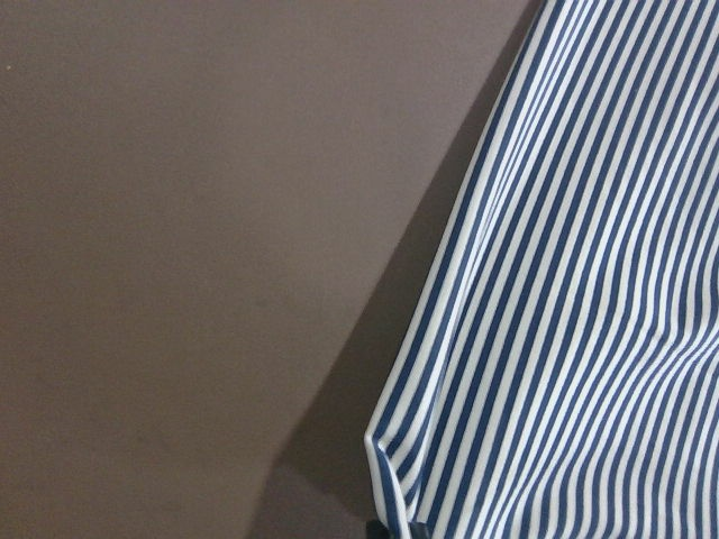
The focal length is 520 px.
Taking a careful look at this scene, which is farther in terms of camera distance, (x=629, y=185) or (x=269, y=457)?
(x=629, y=185)

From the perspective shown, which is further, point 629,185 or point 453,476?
point 629,185

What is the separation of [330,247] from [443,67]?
3.31 inches

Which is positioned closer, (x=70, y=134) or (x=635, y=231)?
(x=70, y=134)

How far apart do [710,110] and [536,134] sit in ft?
0.27

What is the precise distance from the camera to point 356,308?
0.19 metres

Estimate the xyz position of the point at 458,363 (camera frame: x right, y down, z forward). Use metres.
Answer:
(0.036, 0.033, 0.188)

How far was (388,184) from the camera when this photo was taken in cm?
19.7

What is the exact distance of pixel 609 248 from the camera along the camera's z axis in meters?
0.20

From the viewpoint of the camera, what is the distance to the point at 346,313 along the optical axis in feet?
0.63

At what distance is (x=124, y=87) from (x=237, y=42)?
0.143ft

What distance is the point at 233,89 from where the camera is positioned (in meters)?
0.19

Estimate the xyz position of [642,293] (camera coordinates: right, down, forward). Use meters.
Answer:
(0.109, 0.008, 0.201)

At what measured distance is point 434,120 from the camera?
20.2 centimetres

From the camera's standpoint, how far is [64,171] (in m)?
0.18

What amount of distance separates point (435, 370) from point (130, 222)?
11.7cm

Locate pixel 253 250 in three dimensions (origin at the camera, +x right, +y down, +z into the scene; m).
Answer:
(-0.038, -0.008, 0.187)

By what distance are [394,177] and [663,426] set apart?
0.14 metres

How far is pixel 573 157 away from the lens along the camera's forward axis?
0.678ft

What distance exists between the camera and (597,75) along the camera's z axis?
21.6 cm

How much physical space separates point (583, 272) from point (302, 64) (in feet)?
0.43
